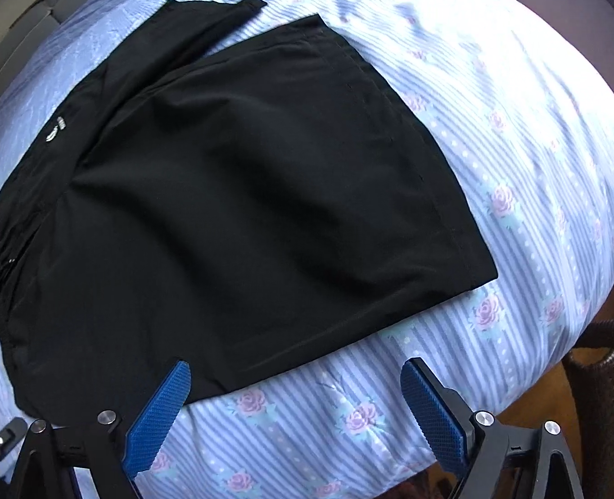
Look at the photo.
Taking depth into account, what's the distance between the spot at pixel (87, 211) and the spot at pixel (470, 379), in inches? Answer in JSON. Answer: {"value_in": 12.9}
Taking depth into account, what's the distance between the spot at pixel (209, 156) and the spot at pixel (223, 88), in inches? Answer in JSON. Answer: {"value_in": 2.5}
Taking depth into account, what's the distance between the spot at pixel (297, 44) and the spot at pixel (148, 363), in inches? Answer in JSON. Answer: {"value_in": 11.0}
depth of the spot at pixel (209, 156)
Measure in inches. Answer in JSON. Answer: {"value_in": 7.0}
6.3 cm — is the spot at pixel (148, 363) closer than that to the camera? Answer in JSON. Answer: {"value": false}
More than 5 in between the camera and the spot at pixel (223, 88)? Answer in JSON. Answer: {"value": true}
